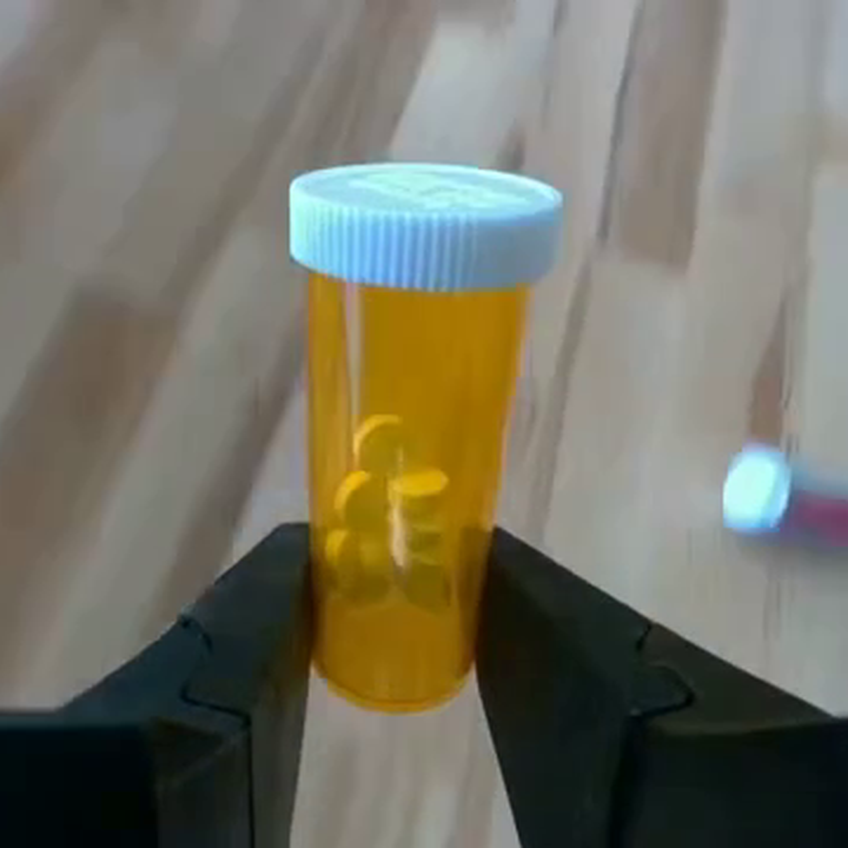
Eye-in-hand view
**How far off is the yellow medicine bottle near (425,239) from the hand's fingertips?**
~53 mm

